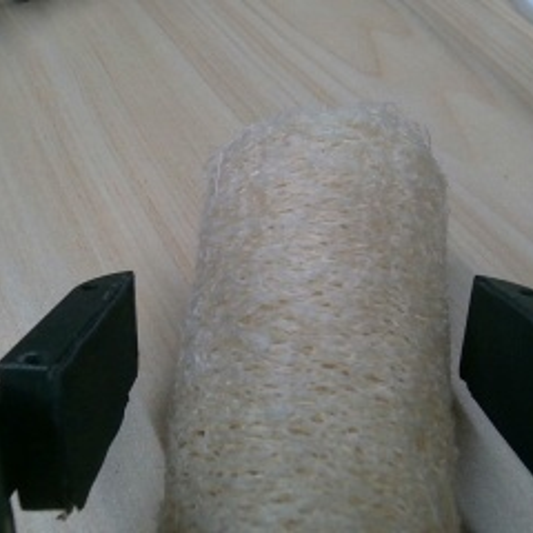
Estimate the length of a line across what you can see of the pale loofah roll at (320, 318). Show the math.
Physical size ≈ 4.3 cm
Edges: (187, 322), (445, 316)
Apparent size = √((445 − 187)² + (322 − 316)²) = 258 px
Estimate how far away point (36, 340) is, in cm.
6.7
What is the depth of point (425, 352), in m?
0.07
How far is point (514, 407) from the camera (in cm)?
7.9
